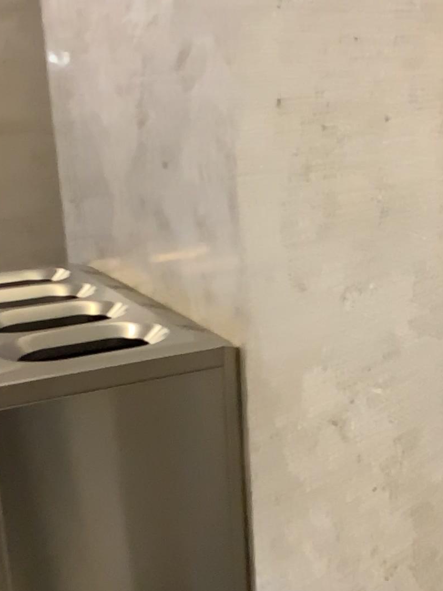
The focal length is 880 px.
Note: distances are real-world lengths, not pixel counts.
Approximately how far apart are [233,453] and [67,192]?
1.33 meters

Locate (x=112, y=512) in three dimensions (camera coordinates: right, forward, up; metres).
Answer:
(-0.23, 1.84, -0.46)

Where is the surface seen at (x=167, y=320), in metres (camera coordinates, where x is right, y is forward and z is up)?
(-0.14, 2.28, -0.07)

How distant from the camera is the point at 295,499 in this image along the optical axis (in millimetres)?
1337

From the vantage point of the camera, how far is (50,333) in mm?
2027

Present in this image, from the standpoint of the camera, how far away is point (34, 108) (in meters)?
4.72

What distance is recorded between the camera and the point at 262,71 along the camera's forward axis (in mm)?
1237

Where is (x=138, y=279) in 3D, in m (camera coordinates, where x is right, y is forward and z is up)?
(-0.23, 2.42, 0.04)

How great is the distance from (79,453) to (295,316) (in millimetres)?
721

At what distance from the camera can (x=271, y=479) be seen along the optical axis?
1407 mm

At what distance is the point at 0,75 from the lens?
4654 mm

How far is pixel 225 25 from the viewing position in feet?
4.62

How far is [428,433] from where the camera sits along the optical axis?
1.00 m

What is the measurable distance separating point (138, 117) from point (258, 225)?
1033 mm

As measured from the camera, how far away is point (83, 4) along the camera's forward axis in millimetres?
2527
